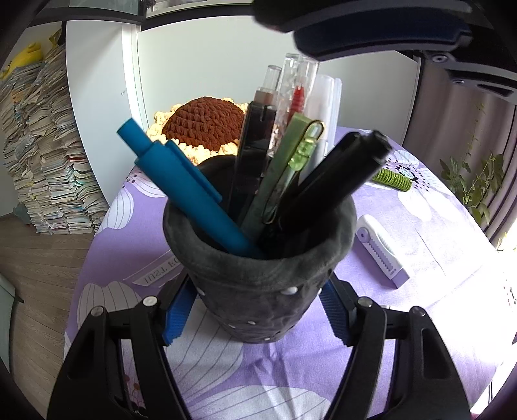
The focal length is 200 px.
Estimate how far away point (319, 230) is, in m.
0.07
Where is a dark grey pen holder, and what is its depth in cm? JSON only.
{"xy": [255, 275], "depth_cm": 5.0}
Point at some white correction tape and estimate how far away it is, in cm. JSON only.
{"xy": [381, 252], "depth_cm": 15.0}
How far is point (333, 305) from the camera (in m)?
0.08
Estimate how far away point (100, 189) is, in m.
0.66
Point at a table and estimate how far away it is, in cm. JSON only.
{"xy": [430, 207], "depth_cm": 22.3}
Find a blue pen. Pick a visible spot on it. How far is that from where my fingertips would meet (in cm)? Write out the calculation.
Where the fingertips would meet: pixel (259, 262), depth ≈ 13.1 cm
Blue pen: pixel (181, 181), depth ≈ 5.7 cm
Forward = object depth - fingertip depth = 5.7 - 13.1 = -7.4 cm
Right of the fingertips ≈ -2.4 cm
Down from the fingertips ≈ -4.4 cm
Straight-line distance = sqrt(forward^2 + right^2 + down^2) = sqrt((-7.4)^2 + (-2.4)^2 + (-4.4)^2) = 8.9 cm
